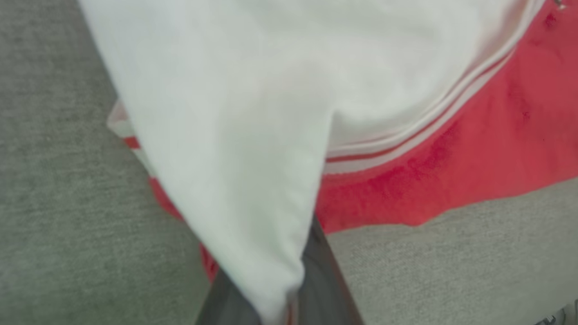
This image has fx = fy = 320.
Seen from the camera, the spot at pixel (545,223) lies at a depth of 0.16 meters.
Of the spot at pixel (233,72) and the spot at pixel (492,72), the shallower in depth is the spot at pixel (233,72).
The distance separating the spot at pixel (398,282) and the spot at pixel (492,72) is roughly 0.09 meters.
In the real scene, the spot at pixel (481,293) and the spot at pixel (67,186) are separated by 0.18 meters, point to point.
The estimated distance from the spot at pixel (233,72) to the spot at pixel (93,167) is 0.05 meters.
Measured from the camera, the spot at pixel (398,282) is 0.13 meters away.
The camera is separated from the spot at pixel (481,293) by 0.15 meters.
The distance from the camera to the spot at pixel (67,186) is 0.08 meters.
